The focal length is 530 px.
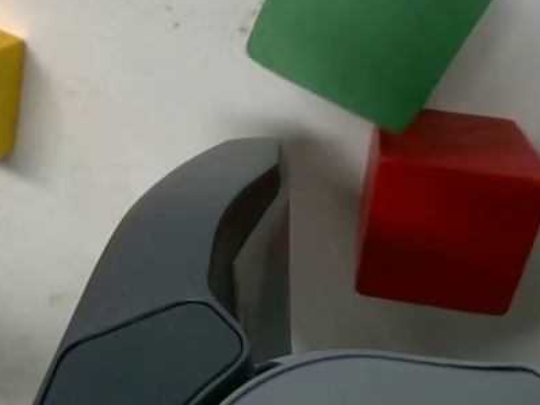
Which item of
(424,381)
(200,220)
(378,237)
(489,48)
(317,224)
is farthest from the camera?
(317,224)

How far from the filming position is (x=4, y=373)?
0.830 ft

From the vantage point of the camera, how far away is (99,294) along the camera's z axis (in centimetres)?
7.9

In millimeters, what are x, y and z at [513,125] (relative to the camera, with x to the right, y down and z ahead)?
(65, -20, 140)

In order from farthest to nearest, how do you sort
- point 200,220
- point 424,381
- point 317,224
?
point 317,224
point 200,220
point 424,381

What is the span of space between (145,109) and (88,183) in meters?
0.039

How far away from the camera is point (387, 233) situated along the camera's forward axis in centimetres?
11.6

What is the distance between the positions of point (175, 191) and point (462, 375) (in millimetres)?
59

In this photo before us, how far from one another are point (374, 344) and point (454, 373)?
0.142m

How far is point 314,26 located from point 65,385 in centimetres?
7.9

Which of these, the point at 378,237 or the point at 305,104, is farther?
the point at 305,104

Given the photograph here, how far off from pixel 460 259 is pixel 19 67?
0.141 m

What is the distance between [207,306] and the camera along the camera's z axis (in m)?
0.075

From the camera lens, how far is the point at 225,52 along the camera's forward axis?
0.153 m

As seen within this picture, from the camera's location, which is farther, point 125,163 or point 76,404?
point 125,163

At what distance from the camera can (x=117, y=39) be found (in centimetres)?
15.7

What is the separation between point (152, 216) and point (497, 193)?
0.229 ft

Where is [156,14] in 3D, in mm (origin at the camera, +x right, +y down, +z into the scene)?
(-32, -54, 151)

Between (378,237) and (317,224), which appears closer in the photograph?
(378,237)

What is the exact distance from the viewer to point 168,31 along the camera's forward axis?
15.3 cm

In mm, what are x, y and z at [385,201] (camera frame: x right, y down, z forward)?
(25, 0, 113)

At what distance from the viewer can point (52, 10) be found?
156 millimetres

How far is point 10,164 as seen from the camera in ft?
0.619
